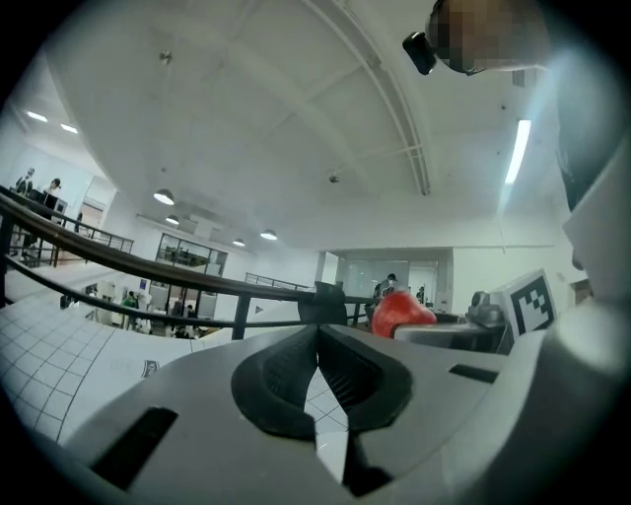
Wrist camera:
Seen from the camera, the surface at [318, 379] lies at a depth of 43 centimeters.
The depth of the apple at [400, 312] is 15 centimeters.
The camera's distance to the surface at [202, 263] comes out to 505 centimeters.
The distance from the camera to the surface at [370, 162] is 265 centimeters.
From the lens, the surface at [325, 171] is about 313 centimeters away.
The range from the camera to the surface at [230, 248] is 564 centimeters.
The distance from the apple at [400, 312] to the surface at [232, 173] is 441 centimeters.
